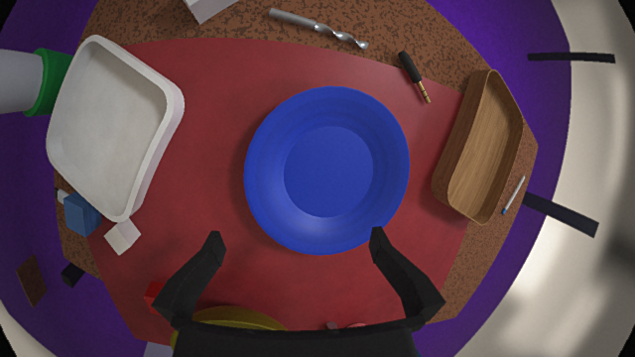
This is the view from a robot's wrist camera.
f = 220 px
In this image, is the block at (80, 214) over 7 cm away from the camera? Yes
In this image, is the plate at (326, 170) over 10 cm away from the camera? Yes
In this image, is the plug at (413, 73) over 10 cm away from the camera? Yes
